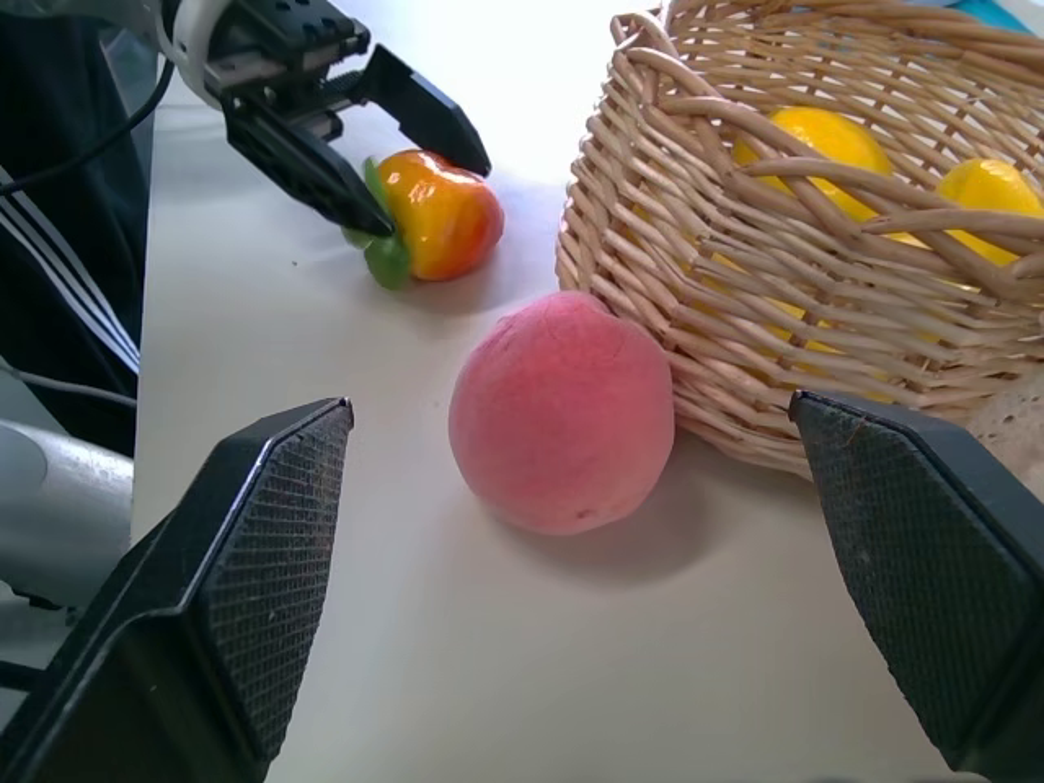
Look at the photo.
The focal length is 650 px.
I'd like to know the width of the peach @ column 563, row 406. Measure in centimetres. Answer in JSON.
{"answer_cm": 6.6}
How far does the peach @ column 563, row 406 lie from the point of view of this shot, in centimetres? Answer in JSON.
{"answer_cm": 17.6}
